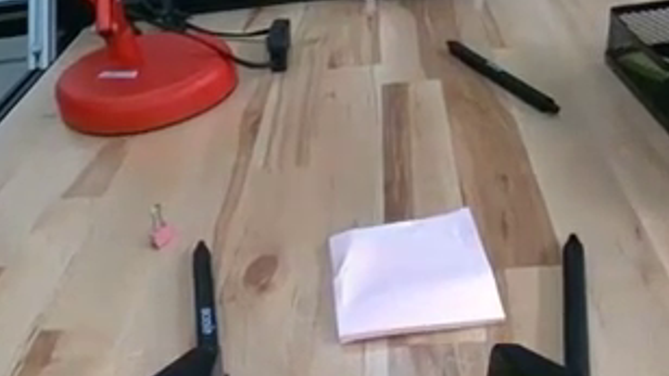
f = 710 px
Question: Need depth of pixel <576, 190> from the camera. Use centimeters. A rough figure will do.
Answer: 41 cm

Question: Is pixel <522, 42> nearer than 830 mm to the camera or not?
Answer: yes

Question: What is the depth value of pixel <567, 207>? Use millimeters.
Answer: 393 mm

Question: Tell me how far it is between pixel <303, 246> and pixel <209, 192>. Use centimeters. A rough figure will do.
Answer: 9 cm

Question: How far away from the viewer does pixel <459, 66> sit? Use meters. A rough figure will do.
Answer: 0.56 m

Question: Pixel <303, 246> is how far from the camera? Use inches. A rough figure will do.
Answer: 15 in

